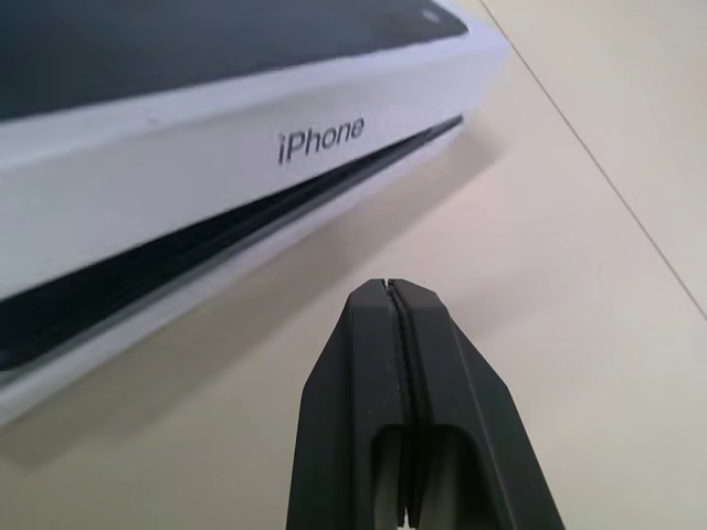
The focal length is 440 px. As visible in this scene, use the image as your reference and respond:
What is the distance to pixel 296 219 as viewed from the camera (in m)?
0.109

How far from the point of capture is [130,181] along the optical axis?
76 mm

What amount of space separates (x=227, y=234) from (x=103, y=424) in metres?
0.049

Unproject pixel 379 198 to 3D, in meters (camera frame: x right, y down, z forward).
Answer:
(0.010, -0.022, 0.146)

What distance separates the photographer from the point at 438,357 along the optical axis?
0.067 meters

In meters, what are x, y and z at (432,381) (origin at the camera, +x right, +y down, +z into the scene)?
(0.012, 0.017, 0.063)

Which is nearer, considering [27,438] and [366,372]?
[366,372]

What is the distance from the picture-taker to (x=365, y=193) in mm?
136

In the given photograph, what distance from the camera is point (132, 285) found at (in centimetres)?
9.2

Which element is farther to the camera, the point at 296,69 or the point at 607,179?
the point at 607,179

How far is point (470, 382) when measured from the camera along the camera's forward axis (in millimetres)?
64

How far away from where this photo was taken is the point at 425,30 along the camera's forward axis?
0.125 metres

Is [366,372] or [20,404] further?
[20,404]

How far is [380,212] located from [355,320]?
0.075 meters

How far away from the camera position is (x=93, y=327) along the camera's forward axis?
9.0cm

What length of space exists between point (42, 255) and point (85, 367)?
0.106ft

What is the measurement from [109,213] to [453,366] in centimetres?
6.4

